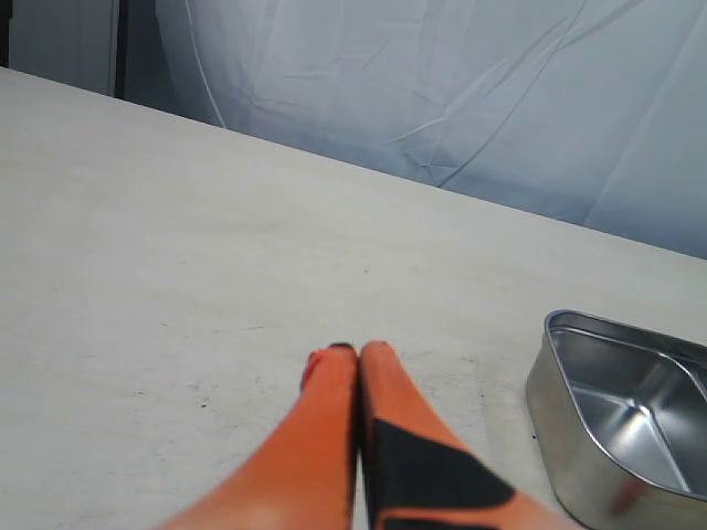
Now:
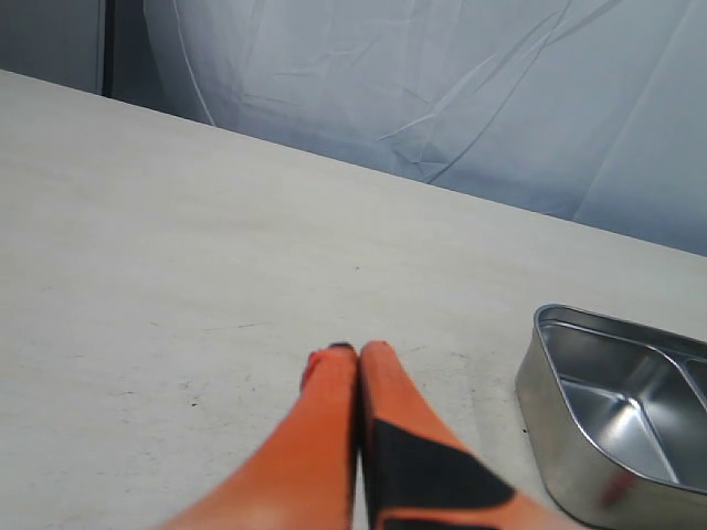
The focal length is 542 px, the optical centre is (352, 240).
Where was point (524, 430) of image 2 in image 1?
[533, 436]
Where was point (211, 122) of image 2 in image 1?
[222, 124]
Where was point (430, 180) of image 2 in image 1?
[439, 184]
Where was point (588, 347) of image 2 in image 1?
[599, 353]
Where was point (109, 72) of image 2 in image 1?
[122, 74]
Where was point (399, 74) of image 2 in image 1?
[410, 78]
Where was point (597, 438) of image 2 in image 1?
[607, 445]
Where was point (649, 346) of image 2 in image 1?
[660, 353]
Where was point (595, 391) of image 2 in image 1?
[606, 398]
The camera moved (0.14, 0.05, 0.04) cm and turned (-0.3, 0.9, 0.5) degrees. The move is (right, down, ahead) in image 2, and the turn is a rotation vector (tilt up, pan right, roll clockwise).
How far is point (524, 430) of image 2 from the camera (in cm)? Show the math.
In image 1: (533, 436)
Lens distortion: small
Without the rotation = (533, 436) rotated by (0.3, -0.9, -0.5) degrees = (525, 430)
Shift in x = 525 - 524 = 1 px, too small to triangulate
Depth by eye ~ 37.8 cm
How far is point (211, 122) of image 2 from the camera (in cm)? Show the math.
In image 1: (222, 124)
Lens distortion: small
Without the rotation = (222, 124) rotated by (0.3, -0.9, -0.5) degrees = (212, 122)
Shift in x = 212 - 211 = 1 px, too small to triangulate
Depth by eye ~ 76.2 cm
